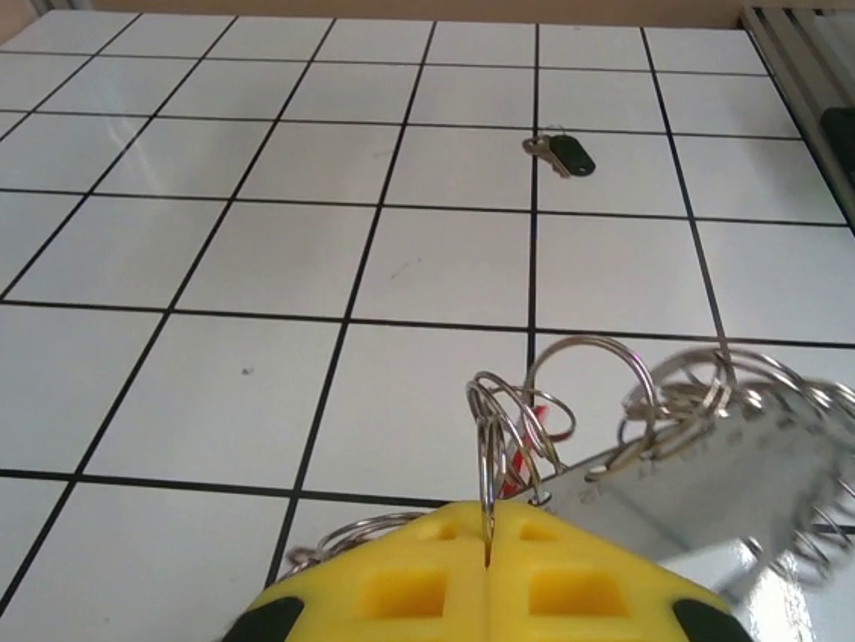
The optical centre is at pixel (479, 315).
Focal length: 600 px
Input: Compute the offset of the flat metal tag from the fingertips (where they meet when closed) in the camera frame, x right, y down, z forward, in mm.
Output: [41, -4, 15]
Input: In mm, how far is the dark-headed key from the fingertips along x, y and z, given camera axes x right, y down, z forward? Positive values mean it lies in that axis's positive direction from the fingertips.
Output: [57, -149, 332]
